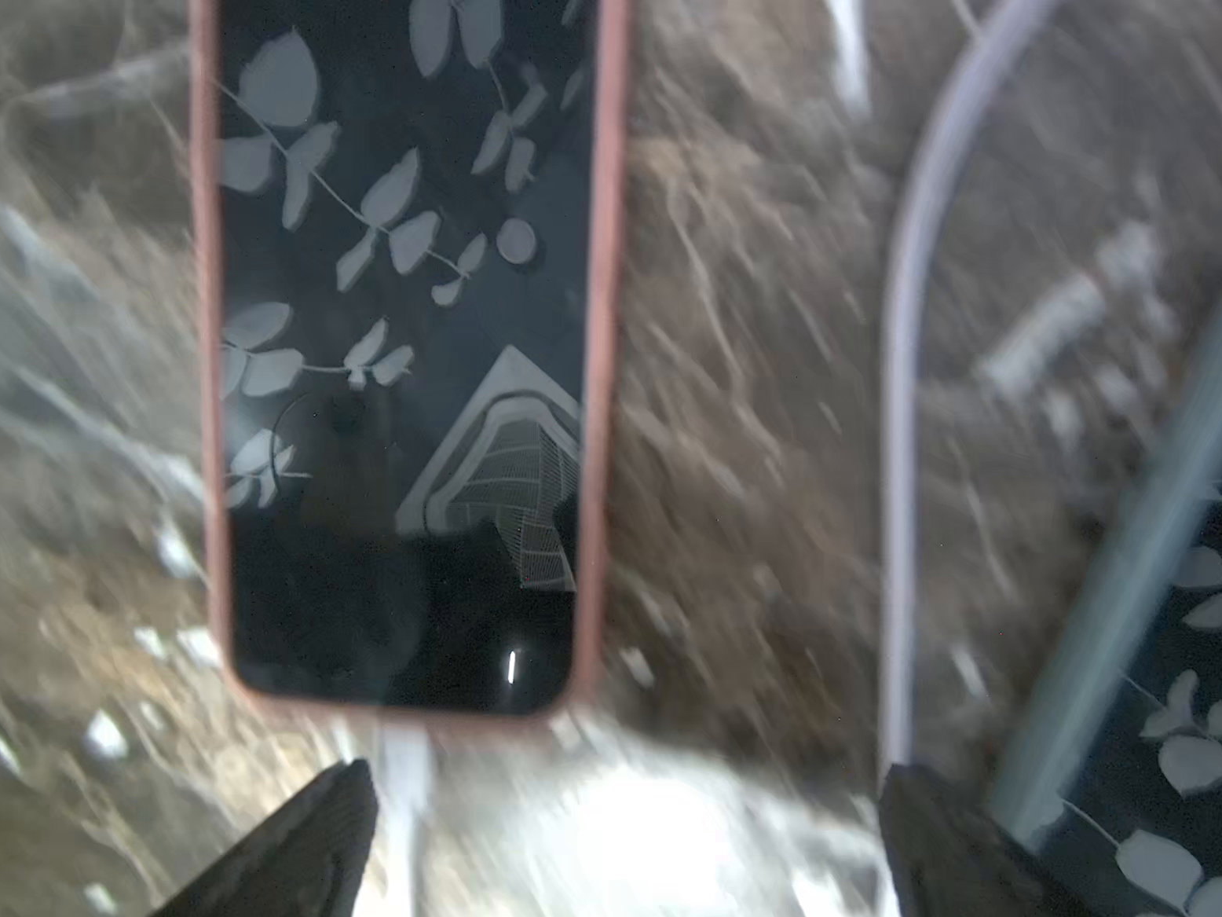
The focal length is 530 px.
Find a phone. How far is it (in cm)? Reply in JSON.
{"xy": [410, 132], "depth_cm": 10.0}
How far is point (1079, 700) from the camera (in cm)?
10.1
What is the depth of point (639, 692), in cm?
10.8
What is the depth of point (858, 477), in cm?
10.1
